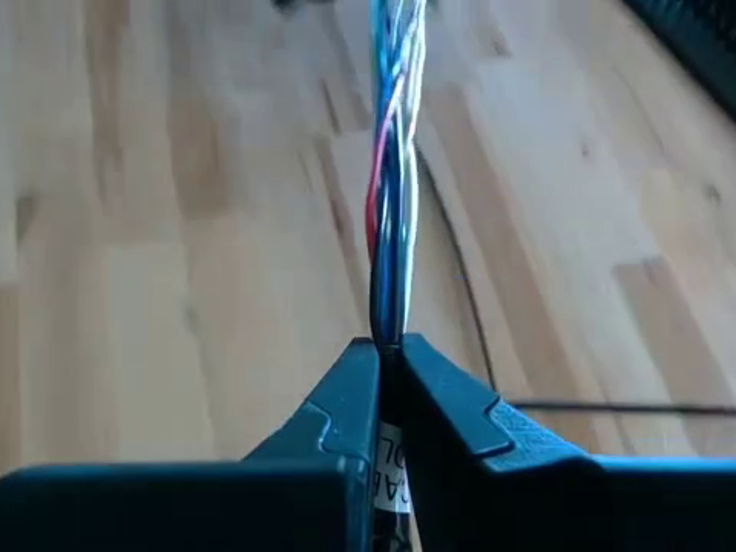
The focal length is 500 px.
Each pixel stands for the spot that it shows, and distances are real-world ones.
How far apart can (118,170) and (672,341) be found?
0.356 meters

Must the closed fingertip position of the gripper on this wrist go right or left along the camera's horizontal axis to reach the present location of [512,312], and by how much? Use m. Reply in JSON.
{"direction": "right", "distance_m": 0.082}

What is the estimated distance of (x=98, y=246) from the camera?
0.267 meters

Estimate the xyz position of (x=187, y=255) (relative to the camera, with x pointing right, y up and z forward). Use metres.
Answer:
(-0.102, 0.012, 0.276)

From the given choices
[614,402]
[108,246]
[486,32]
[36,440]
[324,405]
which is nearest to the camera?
[324,405]

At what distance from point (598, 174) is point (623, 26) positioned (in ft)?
0.537

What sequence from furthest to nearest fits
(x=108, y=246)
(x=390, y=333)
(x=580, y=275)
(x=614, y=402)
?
(x=580, y=275) → (x=614, y=402) → (x=108, y=246) → (x=390, y=333)

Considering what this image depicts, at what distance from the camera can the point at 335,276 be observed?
0.950 ft

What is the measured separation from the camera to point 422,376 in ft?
0.273

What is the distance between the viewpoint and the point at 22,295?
0.249 metres

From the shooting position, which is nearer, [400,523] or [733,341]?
[400,523]

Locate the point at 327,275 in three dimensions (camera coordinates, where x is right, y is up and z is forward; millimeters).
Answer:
(-24, 0, 289)

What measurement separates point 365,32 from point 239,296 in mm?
225

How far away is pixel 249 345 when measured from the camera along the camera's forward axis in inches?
10.41

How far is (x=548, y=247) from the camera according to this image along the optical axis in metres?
0.329

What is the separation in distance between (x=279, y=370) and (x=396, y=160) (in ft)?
0.595

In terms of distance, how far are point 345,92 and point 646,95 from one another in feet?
0.803

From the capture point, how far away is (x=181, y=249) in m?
0.277

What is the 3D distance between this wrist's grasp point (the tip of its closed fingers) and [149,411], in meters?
0.182

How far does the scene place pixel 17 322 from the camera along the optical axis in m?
0.244

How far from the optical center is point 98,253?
266mm

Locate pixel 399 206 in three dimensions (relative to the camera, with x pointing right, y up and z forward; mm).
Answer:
(6, 15, 106)

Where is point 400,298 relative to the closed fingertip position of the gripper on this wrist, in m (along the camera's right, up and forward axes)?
(0.001, 0.014, -0.006)

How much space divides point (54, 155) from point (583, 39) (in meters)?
0.404

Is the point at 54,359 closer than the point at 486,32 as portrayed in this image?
Yes

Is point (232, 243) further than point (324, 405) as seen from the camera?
Yes

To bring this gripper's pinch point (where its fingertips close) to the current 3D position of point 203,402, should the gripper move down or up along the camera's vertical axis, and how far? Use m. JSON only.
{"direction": "down", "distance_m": 0.046}
